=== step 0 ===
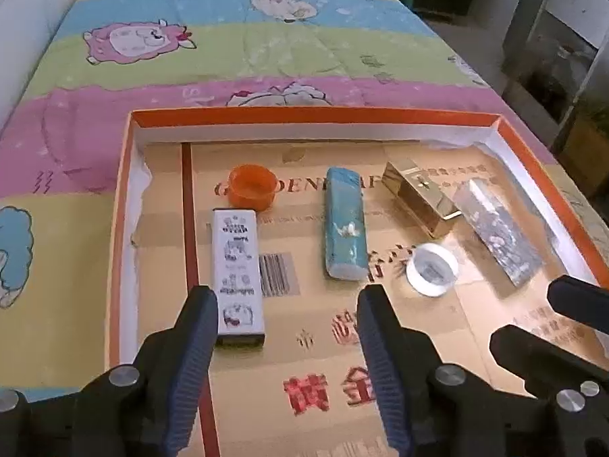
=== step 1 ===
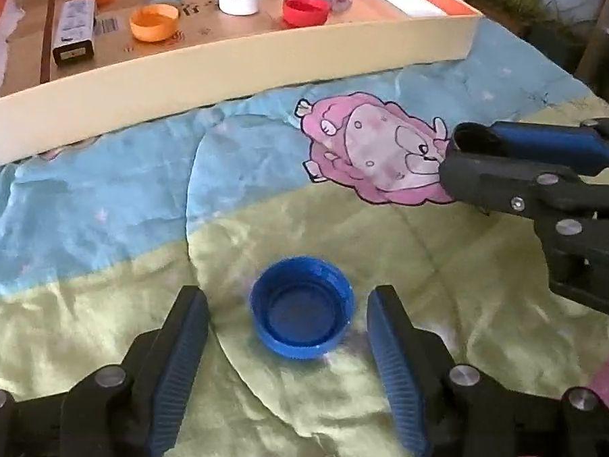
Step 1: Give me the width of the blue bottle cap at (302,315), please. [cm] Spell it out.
Three centimetres

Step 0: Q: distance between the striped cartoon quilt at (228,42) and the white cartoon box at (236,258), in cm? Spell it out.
Twenty-eight centimetres

